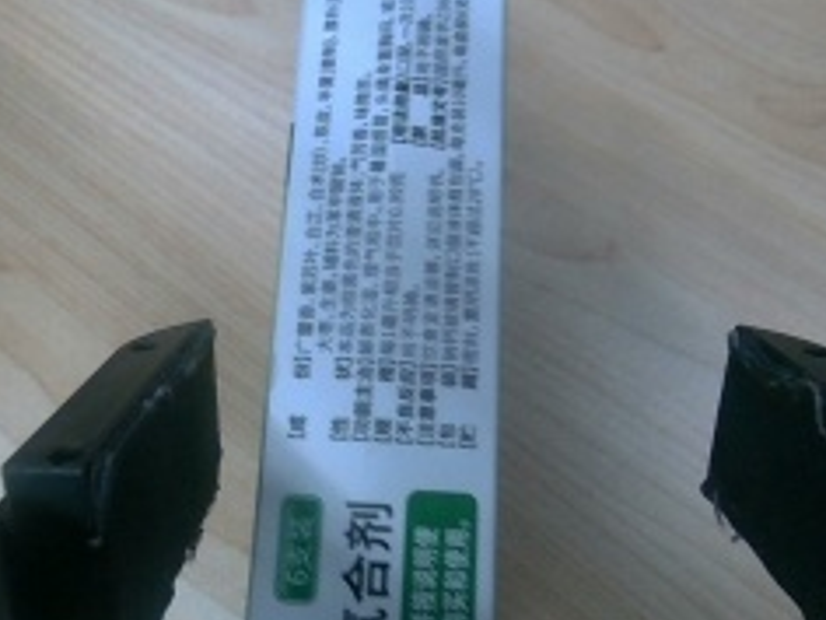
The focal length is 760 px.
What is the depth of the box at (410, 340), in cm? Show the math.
Actual size: about 2.7 cm
Opposite edges: (275, 336), (499, 344)
Size in the image = sqrt((499 - 275)^2 + (344 - 336)^2) = 224 px
Distance from the camera = focal length * actual size / size in the image = 760 * 2.7 / 224 = 9.2 cm
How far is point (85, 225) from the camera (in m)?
0.19
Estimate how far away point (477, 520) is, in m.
0.09
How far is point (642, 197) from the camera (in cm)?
19.6
